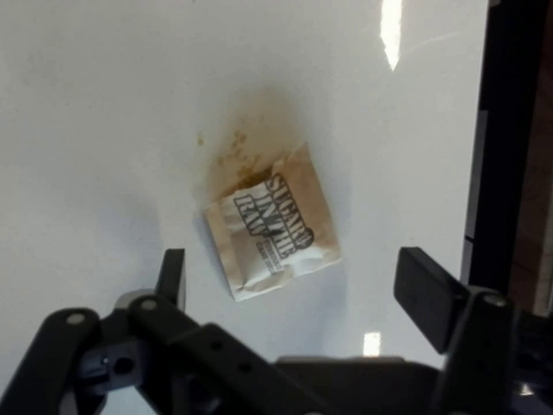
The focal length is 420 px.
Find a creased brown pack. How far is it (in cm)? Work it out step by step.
Location: (269, 221)
Edge pixels: (215, 242), (326, 204)
Span in pixels = √((326 − 215)² + (242 − 204)²) = 117 px
Actual span ≈ 4.6 cm
Depth = focal length × actual span / span in pixels = 420 × 4.6 / 117 = 16.5 cm
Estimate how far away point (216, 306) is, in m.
0.18
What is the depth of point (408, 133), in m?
0.17
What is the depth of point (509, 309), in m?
0.11
